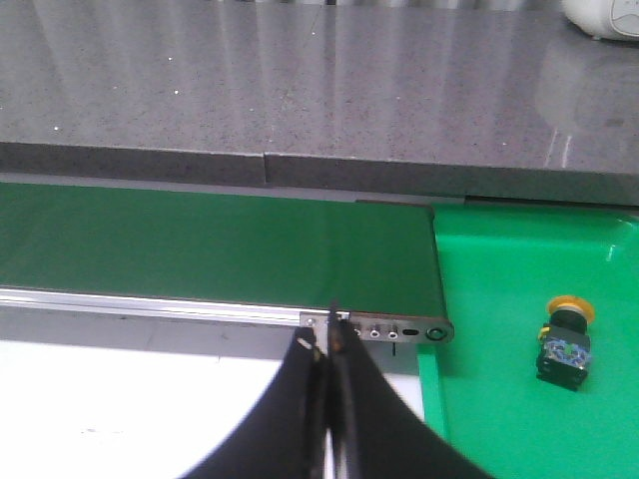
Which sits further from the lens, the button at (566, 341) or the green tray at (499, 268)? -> green tray
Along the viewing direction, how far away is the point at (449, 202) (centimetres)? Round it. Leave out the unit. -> 56
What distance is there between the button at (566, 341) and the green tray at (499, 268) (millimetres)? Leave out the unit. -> 128
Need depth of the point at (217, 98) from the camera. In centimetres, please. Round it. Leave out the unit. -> 65
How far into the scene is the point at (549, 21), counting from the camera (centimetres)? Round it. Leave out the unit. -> 96
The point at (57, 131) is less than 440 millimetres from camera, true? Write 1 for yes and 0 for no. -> 0
